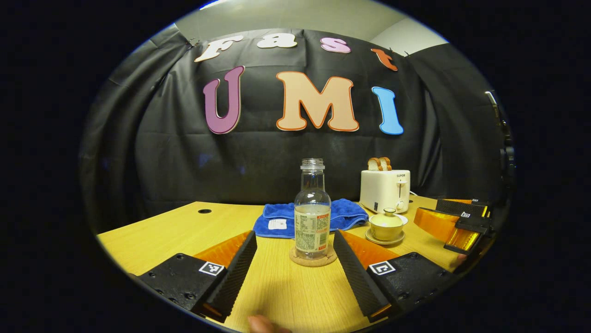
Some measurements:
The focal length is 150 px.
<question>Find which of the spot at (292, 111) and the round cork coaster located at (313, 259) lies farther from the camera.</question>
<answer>The spot at (292, 111)</answer>
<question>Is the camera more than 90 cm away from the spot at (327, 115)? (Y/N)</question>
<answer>N</answer>
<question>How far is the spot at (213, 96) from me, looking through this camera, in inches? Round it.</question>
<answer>21 in</answer>
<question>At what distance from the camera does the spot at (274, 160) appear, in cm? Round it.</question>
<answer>56 cm</answer>
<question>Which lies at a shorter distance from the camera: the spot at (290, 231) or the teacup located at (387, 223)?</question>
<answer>The teacup located at (387, 223)</answer>
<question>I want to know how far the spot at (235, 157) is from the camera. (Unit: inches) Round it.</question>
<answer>22 in</answer>
